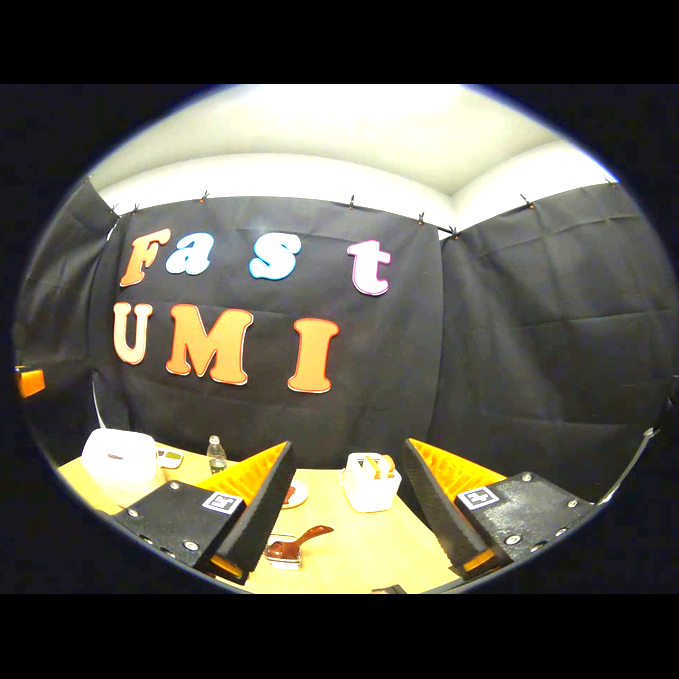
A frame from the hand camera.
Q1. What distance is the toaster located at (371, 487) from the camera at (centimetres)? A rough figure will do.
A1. Close to 46 cm.

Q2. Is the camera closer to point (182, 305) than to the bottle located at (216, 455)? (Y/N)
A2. N

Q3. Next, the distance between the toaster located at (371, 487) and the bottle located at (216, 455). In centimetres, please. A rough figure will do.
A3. Somewhere around 46 cm.

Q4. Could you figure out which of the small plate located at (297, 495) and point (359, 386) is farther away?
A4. Point (359, 386).

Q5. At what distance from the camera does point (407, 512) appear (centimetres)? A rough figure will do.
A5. Estimated at 45 cm.

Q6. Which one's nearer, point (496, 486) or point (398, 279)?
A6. Point (496, 486) is the nearer one.

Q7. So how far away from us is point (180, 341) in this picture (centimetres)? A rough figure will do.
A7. Roughly 73 cm from the viewpoint.

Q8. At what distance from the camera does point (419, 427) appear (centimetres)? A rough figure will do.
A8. It's roughly 90 cm from the lens.

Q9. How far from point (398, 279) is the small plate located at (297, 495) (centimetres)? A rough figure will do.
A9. About 101 cm.

